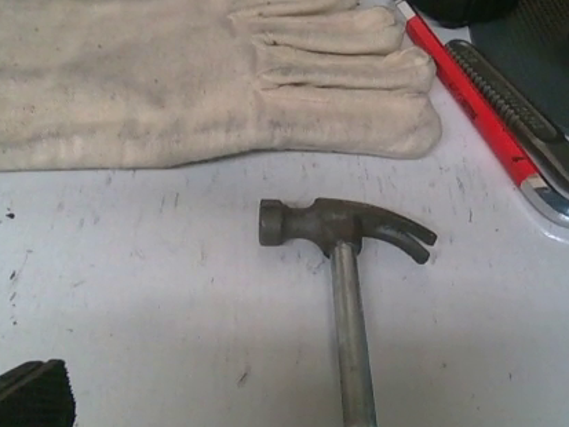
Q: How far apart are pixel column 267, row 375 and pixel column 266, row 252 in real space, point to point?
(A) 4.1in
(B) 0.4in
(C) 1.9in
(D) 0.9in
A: (C)
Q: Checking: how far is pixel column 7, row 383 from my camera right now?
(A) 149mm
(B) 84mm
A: (B)
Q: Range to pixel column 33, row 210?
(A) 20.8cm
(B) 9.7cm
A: (A)
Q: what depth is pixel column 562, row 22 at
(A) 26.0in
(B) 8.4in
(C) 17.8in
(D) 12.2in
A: (D)
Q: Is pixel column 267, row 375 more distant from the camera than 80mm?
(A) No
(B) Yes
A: (B)
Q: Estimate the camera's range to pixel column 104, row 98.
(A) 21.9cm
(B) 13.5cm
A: (A)
